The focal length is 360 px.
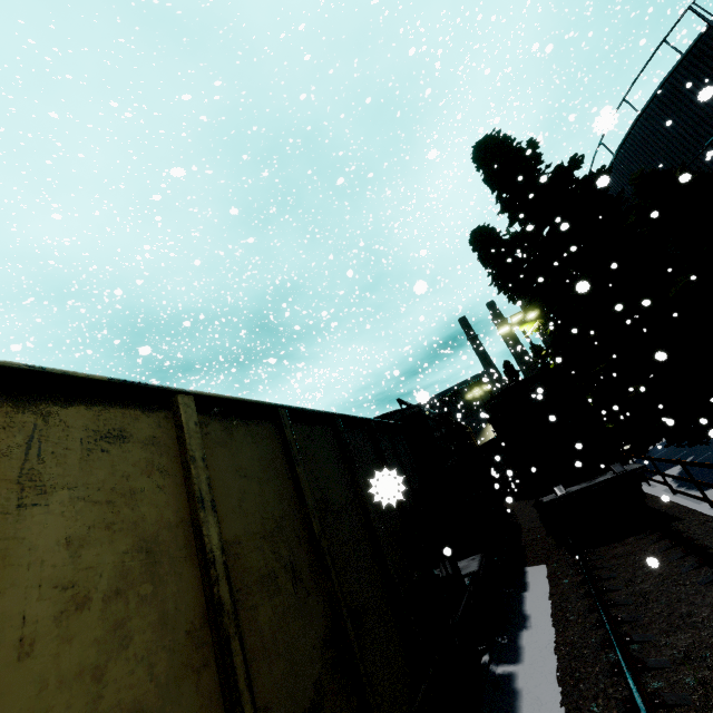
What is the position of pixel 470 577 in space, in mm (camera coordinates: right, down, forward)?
(2002, 3877, 6250)

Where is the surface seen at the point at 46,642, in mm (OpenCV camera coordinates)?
(-1237, 1140, 1422)

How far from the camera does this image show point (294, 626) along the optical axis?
2500 millimetres

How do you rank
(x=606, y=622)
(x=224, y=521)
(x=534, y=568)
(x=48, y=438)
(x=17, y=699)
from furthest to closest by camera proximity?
(x=534, y=568)
(x=606, y=622)
(x=224, y=521)
(x=48, y=438)
(x=17, y=699)

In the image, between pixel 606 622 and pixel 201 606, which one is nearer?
pixel 201 606

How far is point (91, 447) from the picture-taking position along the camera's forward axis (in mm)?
1928

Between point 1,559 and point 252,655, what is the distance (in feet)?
4.73

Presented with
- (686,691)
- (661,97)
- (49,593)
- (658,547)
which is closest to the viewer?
(49,593)

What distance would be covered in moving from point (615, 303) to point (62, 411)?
1722 cm

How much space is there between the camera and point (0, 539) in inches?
57.2

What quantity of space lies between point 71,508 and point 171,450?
652 mm

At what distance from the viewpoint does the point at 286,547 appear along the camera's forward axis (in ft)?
9.21

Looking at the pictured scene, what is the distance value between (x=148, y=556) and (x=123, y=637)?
350 millimetres

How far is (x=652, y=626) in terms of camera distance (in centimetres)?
554

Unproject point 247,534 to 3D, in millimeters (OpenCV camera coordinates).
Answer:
(-775, 1268, 2545)

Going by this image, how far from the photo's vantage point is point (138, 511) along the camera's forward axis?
1.97 meters

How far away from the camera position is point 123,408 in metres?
2.20

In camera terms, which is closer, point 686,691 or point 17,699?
point 17,699

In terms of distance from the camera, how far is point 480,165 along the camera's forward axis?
58.4 feet

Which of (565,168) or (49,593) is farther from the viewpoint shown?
(565,168)

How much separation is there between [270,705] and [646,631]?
21.0 ft

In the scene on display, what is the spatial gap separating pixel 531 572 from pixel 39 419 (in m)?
12.0

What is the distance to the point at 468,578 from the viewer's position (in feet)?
20.4
